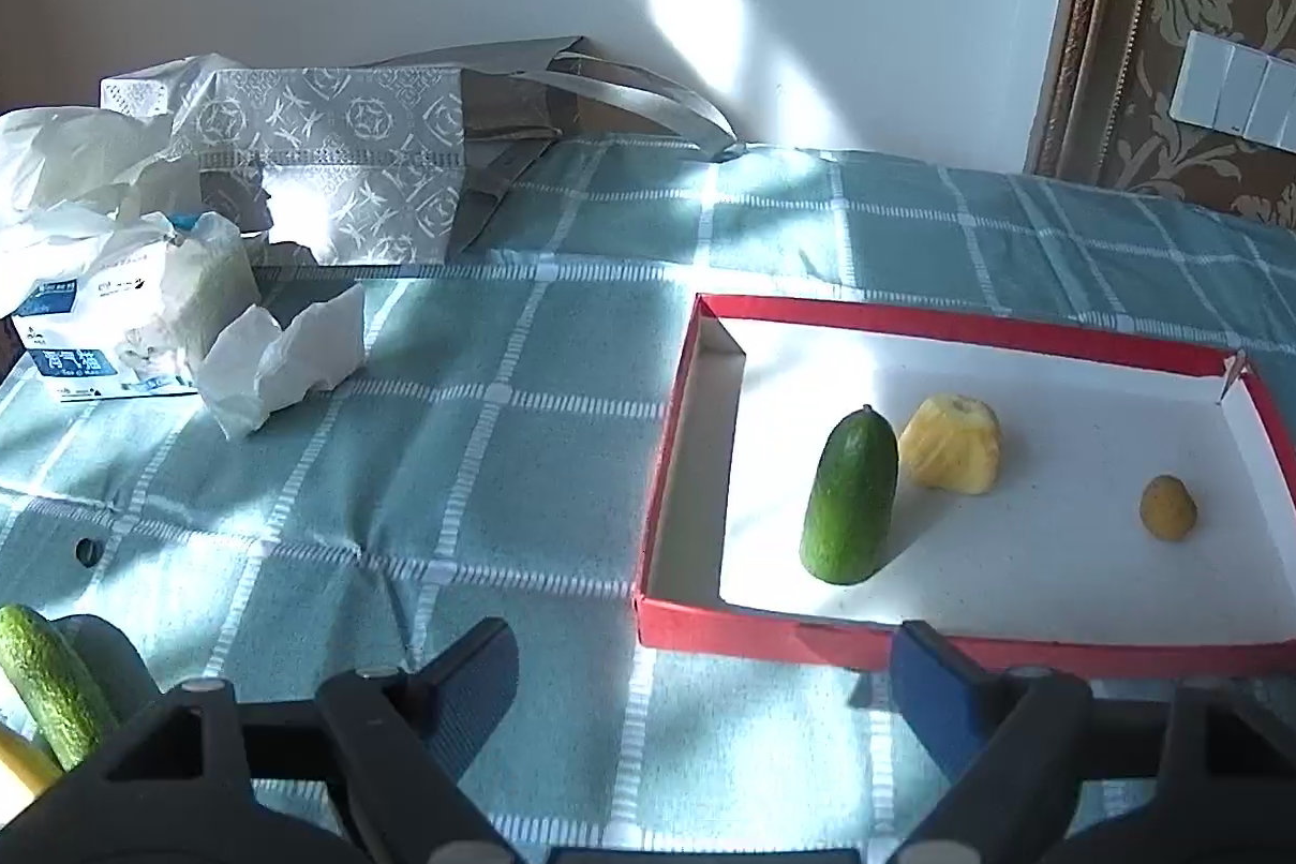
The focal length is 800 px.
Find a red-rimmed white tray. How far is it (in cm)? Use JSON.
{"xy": [1043, 568], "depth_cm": 32.0}
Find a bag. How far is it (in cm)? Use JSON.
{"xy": [395, 161], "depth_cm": 44.0}
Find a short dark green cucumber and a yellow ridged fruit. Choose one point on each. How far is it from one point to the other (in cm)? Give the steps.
Short dark green cucumber: at (847, 519), depth: about 29.2 cm
Yellow ridged fruit: at (948, 447), depth: about 33.1 cm
Gap across the image: about 5.7 cm
Depth gap = 33.1 - 29.2 = 3.9 cm
Total distance = sqrt(gap across the image^2 + depth gap^2) = sqrt(5.7^2 + 3.9^2) = 6.9 cm
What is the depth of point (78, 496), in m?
0.328
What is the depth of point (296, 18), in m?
0.665
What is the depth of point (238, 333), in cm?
32.6
